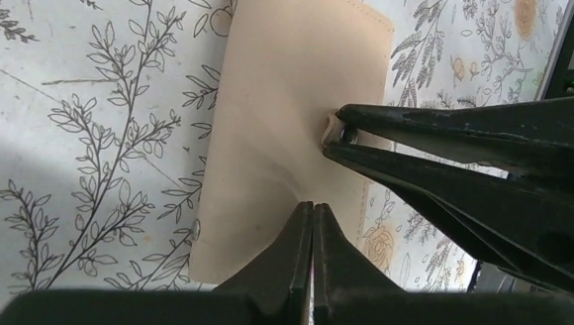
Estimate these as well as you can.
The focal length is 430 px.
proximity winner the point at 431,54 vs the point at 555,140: the point at 555,140
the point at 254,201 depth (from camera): 146 mm
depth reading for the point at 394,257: 223 mm
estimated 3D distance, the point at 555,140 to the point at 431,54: 128 mm
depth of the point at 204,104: 141 mm
